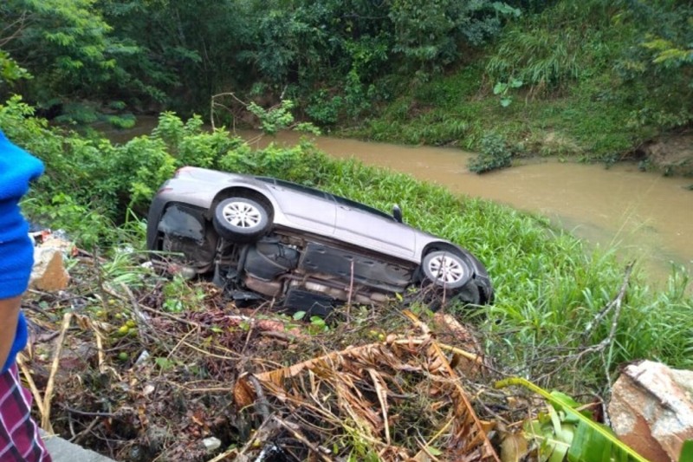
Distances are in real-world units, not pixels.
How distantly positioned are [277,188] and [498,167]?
742 centimetres

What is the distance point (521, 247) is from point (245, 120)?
35.8 ft

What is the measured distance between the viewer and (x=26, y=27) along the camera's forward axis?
9.70 meters

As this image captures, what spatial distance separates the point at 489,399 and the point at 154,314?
5.94ft

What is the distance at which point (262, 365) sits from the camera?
2.59 m

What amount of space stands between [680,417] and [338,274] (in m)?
2.84

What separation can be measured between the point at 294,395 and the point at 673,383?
1.64 meters

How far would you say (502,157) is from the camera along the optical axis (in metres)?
11.7

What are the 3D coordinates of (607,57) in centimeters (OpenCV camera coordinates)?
(627, -416, 1402)

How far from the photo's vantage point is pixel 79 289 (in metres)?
3.25

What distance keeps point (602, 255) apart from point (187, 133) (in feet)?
19.2

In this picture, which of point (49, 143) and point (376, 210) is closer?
point (376, 210)

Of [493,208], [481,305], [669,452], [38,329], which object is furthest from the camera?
[493,208]

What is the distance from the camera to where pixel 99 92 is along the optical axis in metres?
13.1

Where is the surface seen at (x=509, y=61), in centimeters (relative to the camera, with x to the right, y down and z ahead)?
(420, -436, 1501)

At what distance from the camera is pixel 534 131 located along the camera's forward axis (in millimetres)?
13047

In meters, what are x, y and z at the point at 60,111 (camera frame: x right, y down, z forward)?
(-5.43, -2.27, 11.08)

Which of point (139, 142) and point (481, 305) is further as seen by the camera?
point (139, 142)

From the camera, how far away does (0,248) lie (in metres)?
1.11

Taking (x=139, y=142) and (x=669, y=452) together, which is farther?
(x=139, y=142)

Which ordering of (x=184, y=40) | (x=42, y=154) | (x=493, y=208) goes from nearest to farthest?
(x=42, y=154) → (x=493, y=208) → (x=184, y=40)

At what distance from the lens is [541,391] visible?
7.19ft

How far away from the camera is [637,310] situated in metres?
4.15
